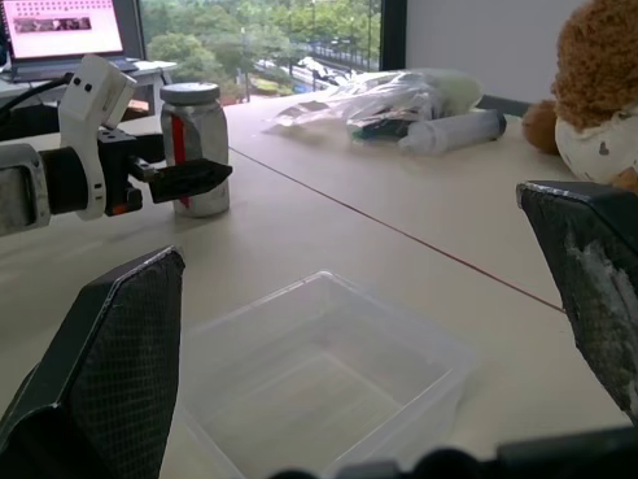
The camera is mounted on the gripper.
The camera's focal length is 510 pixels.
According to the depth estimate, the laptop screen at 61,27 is 153 cm from the camera.
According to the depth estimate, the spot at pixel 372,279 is 33 cm from the camera.
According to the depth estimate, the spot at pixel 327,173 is 53 cm from the camera.
